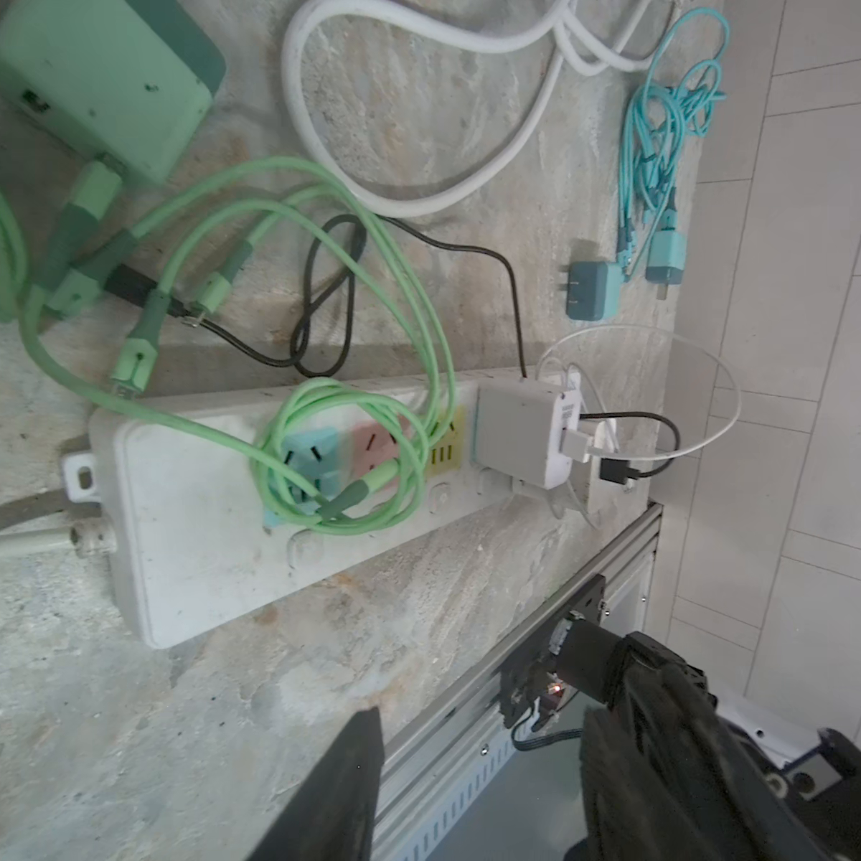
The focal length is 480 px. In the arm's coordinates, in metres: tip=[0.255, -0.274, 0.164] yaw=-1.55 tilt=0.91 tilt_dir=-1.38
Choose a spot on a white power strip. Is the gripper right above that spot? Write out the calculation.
White power strip: pixel (206, 560)
Spot straight below the gripper: (189, 540)
Offset right in the picture ≈ 0.005 m
Offset up in the picture ≈ -0.010 m
Picture right, in the arm's axes = (cos(yaw), sin(yaw)) = (cos(-1.55), sin(-1.55)) = (0.021, -1.000)
Picture up, in the arm's axes = (-sin(yaw), cos(yaw)) = (1.000, 0.021)
Move = offset right × picture right + offset up × picture up = 0.005 × (0.021, -1.000) + (-0.010) × (1.000, 0.021) = (-0.010, -0.005) m
Goal = tip + move = (0.255, -0.274) + (-0.010, -0.005) = (0.245, -0.279) m
Length of the move = √((-0.010)² + (-0.005)²) = 0.011 m
Lined up (within 0.02 m)? 0.011 < 0.02, so yes
